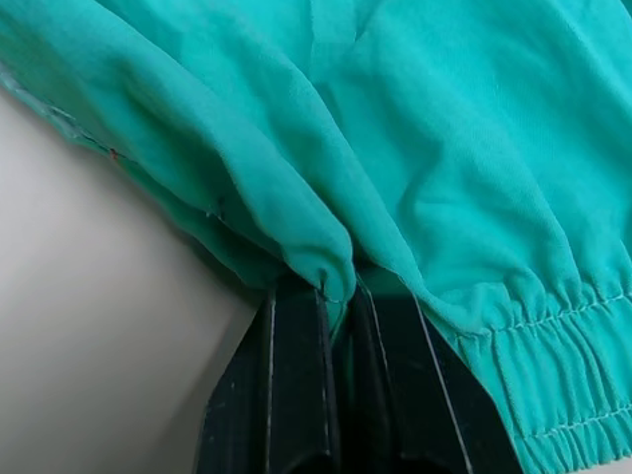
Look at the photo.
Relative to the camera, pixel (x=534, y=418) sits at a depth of nine centimetres.
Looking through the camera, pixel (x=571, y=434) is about nine centimetres away.
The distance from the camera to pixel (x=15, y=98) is eleven centimetres.
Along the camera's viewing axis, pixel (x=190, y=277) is ten centimetres out.
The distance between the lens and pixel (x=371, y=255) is nine centimetres.
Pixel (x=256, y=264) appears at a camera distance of nine centimetres.
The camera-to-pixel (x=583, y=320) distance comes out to ten centimetres.
